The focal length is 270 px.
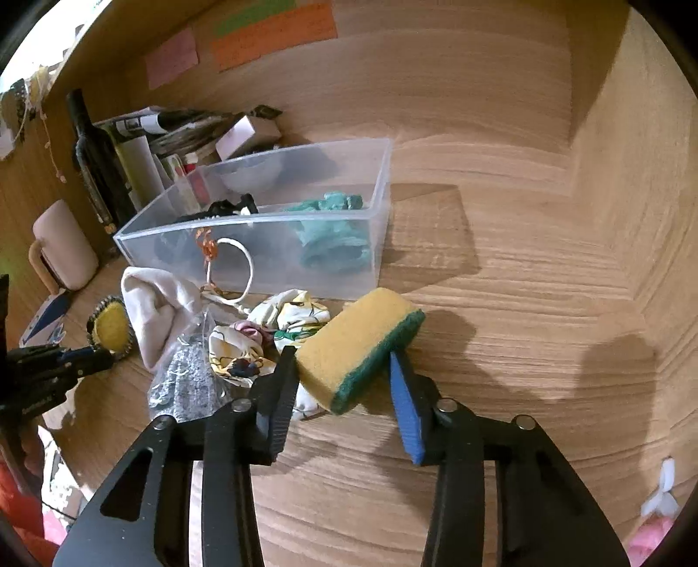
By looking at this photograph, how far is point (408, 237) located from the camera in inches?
9.34

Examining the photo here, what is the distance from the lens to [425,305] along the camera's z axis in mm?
179

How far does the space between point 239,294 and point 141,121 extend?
31.8 centimetres

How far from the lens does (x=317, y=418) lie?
0.438 feet

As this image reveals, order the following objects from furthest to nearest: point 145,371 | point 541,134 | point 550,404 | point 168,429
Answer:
point 541,134 > point 145,371 > point 550,404 > point 168,429

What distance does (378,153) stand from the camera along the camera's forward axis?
24.6cm

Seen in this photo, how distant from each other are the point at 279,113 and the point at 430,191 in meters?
0.252

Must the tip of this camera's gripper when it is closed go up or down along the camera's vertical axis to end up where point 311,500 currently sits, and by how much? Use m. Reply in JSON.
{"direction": "down", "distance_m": 0.065}

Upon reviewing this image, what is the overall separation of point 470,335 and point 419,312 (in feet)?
0.185

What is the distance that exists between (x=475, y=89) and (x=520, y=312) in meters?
0.287

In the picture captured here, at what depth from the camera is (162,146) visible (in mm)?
283

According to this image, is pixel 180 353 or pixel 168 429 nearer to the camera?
pixel 168 429

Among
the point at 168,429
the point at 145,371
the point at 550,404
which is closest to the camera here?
the point at 168,429

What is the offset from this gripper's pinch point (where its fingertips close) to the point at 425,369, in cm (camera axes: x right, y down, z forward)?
(4.6, 0.9, 1.6)

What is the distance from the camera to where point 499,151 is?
0.949 ft

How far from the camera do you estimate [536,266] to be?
0.186 metres

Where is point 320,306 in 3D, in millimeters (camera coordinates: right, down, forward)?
(-14, 10, 168)

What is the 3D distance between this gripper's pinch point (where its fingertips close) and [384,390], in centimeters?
3.1

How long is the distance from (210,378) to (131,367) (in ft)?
0.399

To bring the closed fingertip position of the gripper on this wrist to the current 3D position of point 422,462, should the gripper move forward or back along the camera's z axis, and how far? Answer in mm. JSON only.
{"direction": "back", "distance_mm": 68}

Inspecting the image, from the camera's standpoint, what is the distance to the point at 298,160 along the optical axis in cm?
27.1

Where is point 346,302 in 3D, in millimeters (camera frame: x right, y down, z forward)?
(3, 9, 191)

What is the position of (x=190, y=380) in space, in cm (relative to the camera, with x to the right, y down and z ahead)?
(-8.1, 4.8, 12.2)

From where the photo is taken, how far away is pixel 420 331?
0.541 feet

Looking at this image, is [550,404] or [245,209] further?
[245,209]

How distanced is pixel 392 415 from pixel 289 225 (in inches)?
4.71
